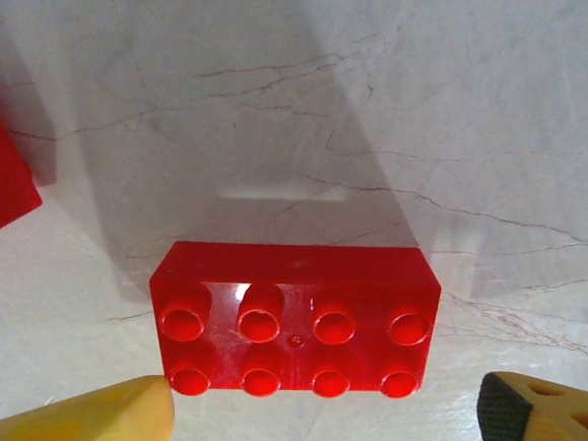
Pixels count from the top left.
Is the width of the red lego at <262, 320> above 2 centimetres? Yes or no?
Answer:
Yes
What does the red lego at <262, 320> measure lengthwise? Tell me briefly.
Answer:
6.0 centimetres, roughly.
